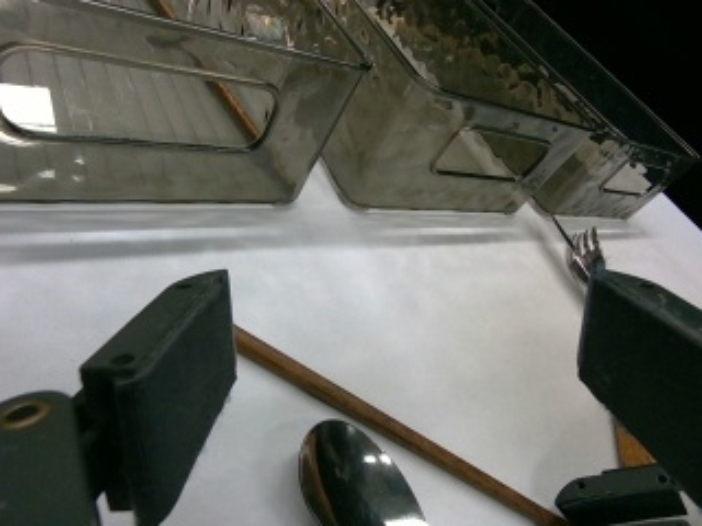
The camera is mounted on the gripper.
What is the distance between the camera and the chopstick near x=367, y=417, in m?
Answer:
0.171 metres.
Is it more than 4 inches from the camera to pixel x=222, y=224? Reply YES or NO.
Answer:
YES.
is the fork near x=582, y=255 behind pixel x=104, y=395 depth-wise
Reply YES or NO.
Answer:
YES.
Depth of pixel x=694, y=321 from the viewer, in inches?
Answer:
About 2.9 inches.
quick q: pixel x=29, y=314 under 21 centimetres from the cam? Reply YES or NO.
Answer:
YES.
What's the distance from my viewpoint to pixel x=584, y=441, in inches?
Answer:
8.5 inches or so.
